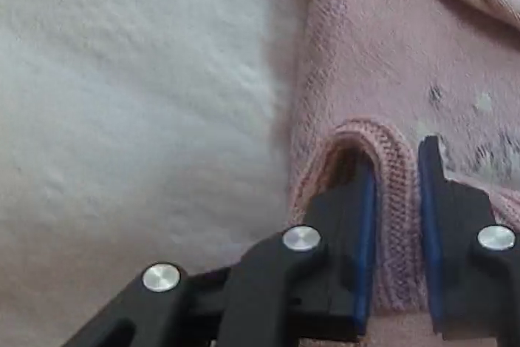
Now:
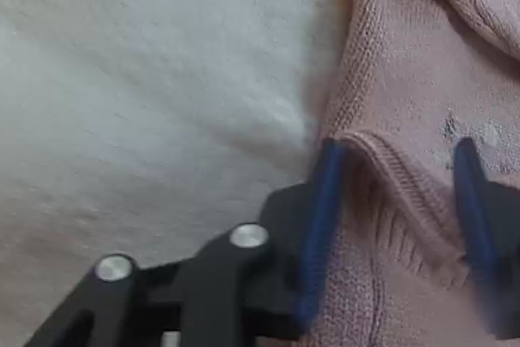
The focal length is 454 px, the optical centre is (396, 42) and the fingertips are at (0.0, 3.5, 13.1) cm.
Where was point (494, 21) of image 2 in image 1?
out of view
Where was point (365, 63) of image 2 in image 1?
[333, 28]
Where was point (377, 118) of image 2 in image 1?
[351, 82]
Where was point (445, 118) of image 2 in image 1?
[429, 85]
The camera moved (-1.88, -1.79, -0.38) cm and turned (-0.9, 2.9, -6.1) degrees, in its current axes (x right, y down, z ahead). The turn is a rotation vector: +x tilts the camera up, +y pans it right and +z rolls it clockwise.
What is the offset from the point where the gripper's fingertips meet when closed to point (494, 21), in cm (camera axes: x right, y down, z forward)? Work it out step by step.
Same point in image 1: out of view, so can't triangulate
Depth by eye ≈ 21.6 cm
Right of the camera = (x - centre x) * depth / focal length = (494 - 396) * 21.6 / 454 = 4.7 cm
Down from the camera = (y - centre y) * depth / focal length = (21 - 42) * 21.6 / 454 = -1.0 cm
From the fingertips = (right, down, depth) - fingertips = (4.7, -1.0, 21.6) - (0.0, 3.5, 13.1) = (4.7, -4.5, 8.5) cm
Between the fingers? no
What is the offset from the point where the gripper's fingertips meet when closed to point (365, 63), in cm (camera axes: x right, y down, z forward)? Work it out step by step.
Same point in image 1: (333, 28)
Lens distortion: small
Corrected for the turn = (333, 28) rotated by (0.9, -2.9, 6.1) degrees = (312, 13)
Parallax in x = 312 - 365 = -53 px
Pixels from centre = 312 - 396 = -84 px
Depth = (focal length * move right - pixels from centre * move ahead) / parallax = (454 * (-1.88) - (-84) * (-0.38)) / (-53) = (-853.52 - 31.92) / (-53) = -885.44 / (-53) = 16.7 cm
Right of the camera = (x - centre x) * depth / focal length = (365 - 396) * 16.7 / 454 = -1.1 cm
Down from the camera = (y - centre y) * depth / focal length = (63 - 42) * 16.7 / 454 = 0.8 cm
From the fingertips = (right, down, depth) - fingertips = (-1.1, 0.8, 16.7) - (0.0, 3.5, 13.1) = (-1.1, -2.7, 3.6) cm
Between the fingers? no
